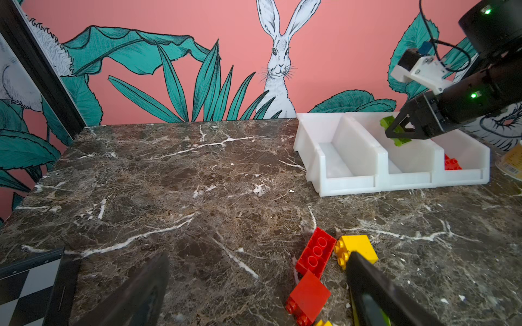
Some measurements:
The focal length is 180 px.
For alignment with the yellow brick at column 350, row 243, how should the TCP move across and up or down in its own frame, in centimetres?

It's 13.2 centimetres to the right and 12.8 centimetres down in the gripper's frame.

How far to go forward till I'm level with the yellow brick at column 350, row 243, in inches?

That'd be 4.5 inches.

